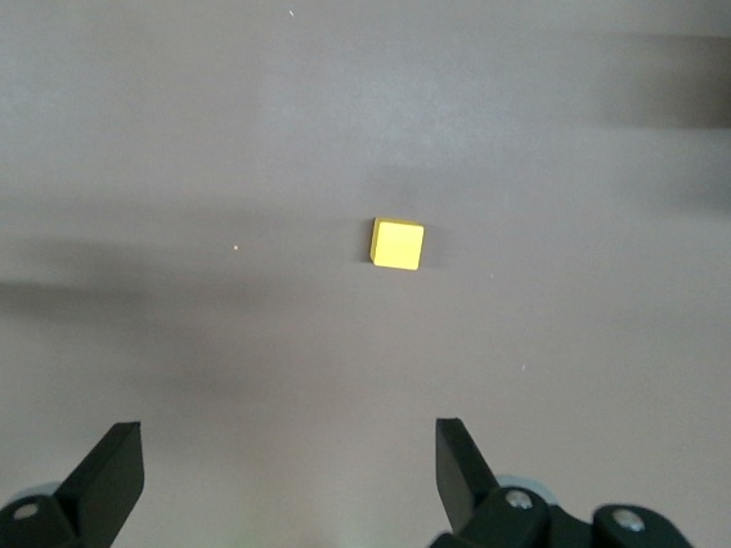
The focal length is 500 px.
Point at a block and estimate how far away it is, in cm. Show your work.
Location: (398, 238)
Endpoints: (371, 240), (421, 247)
Span in the image = sqrt((421 - 371)^2 + (247 - 240)^2) = 50 px
Real span ≈ 5.5 cm
Distance = focal length * real span / span in the image = 500 * 5.5 / 50 = 55.0 cm
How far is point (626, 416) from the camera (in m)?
0.64
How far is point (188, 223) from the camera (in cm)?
59.7
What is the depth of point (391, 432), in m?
0.65
